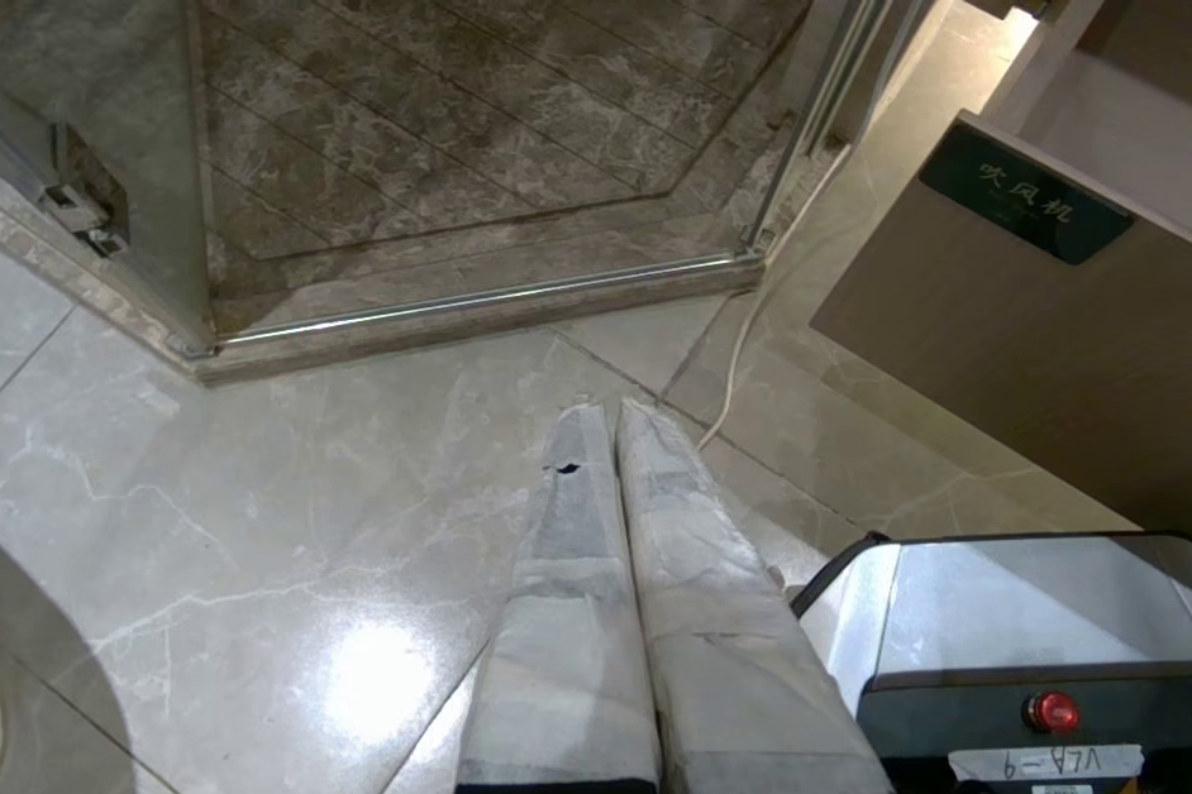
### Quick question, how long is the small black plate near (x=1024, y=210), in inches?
3.8 in.

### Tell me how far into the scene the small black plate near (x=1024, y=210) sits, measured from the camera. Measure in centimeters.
41.4 cm.

